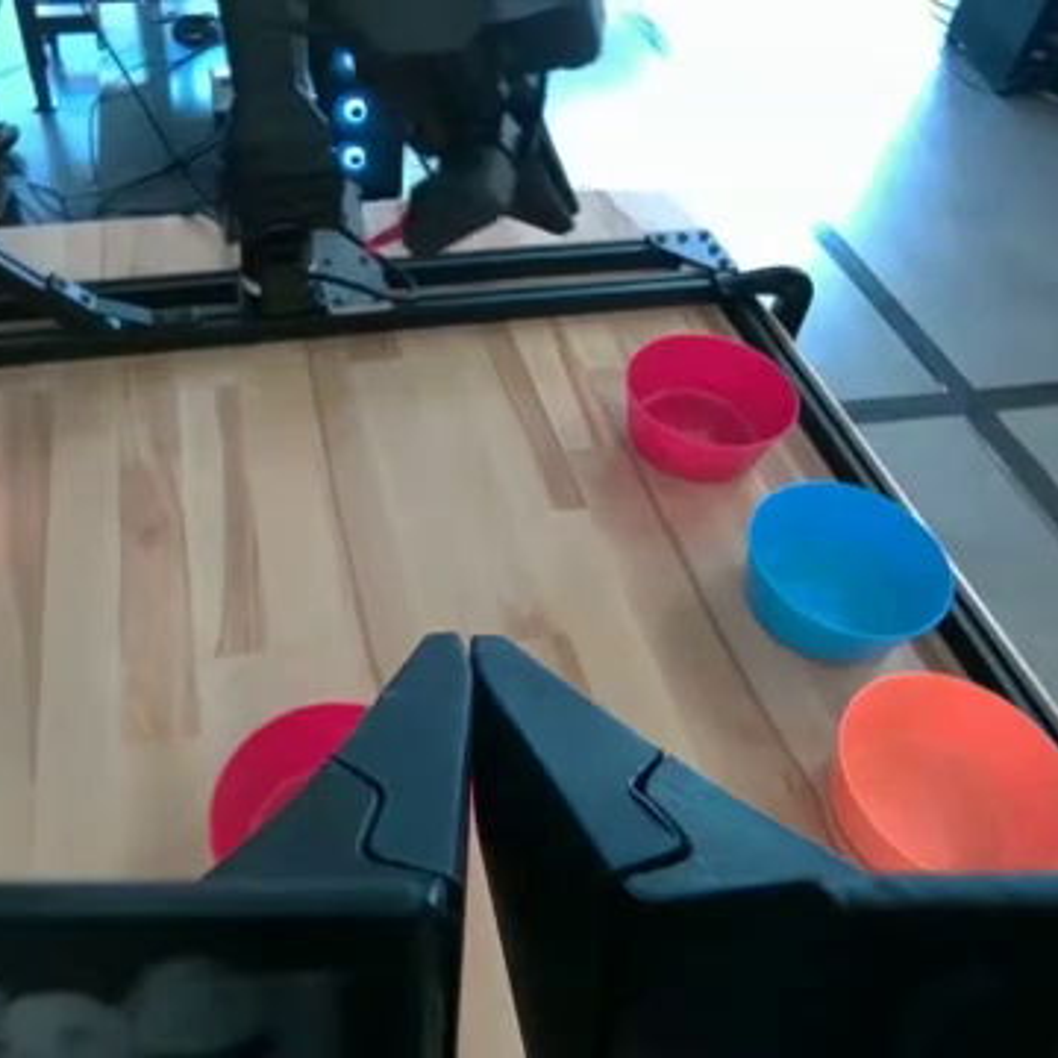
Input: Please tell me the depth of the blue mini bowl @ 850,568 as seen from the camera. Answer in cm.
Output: 60.3
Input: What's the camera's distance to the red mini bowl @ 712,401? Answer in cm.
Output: 71.0
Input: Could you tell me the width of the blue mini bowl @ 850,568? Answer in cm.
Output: 11.9
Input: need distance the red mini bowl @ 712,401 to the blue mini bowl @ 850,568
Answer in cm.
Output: 16.9
